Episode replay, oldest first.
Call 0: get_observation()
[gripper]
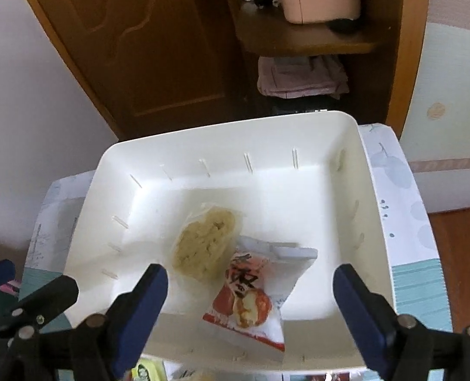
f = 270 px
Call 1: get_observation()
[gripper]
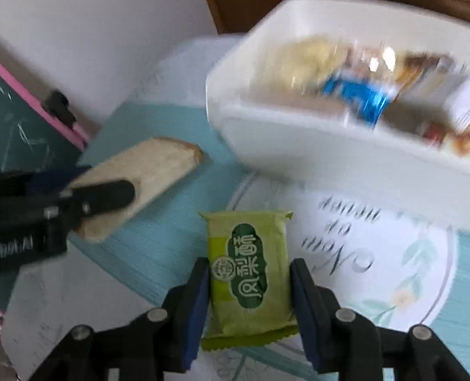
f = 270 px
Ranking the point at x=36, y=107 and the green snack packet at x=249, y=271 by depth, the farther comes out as the point at x=36, y=107.
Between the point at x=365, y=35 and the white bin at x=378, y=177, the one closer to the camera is the white bin at x=378, y=177.
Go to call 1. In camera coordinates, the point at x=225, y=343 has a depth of 0.100 metres.
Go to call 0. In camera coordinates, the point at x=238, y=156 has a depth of 0.330 metres.
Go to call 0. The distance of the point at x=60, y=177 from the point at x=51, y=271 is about 0.889 metres.
